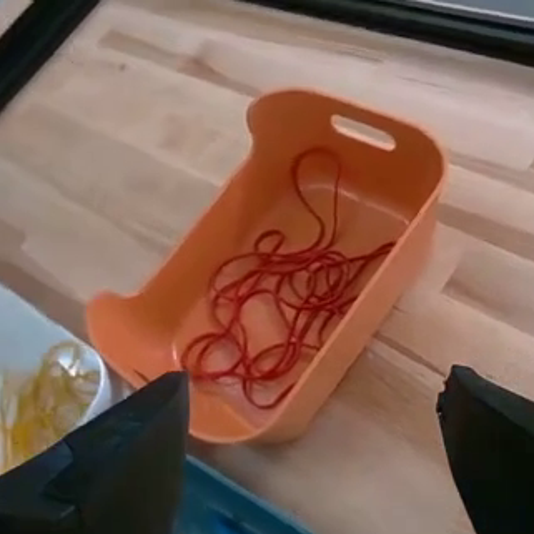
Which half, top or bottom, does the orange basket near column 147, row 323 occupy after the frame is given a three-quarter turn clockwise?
Bottom

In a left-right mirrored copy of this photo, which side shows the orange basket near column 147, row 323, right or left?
Right

